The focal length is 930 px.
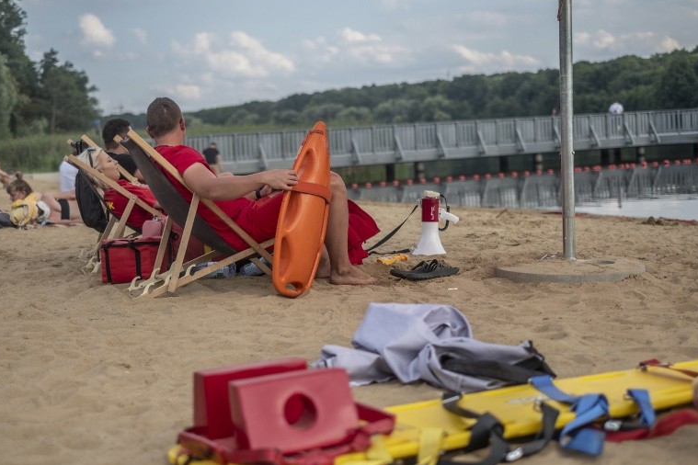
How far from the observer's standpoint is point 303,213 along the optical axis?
17.4 ft

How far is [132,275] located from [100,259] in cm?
29

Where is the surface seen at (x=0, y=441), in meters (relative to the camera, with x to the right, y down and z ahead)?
(-1.14, 0.68, 3.05)

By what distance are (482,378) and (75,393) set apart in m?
1.53

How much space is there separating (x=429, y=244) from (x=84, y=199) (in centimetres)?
271

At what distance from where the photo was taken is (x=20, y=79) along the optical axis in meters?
59.1

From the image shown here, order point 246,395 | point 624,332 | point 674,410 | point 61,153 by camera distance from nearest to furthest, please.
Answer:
point 246,395 → point 674,410 → point 624,332 → point 61,153

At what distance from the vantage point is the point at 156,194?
5.49 m

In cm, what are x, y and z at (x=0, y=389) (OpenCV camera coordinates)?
(-138, 62, 368)

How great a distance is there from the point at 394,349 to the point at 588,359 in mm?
780

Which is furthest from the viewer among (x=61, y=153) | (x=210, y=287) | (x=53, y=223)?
(x=61, y=153)

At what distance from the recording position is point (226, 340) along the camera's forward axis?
4317 millimetres

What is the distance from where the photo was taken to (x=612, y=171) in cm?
2669

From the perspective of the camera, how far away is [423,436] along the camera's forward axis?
2630 millimetres

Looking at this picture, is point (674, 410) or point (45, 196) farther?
point (45, 196)

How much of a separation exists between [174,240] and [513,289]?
232cm

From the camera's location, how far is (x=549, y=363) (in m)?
3.67

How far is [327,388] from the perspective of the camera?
8.48ft

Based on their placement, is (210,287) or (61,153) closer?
(210,287)

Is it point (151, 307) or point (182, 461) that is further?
point (151, 307)

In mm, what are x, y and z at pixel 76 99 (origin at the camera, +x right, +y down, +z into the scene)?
(-19140, -9343, 65361)

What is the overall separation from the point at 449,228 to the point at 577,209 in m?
5.00

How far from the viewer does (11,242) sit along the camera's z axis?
9.90 meters
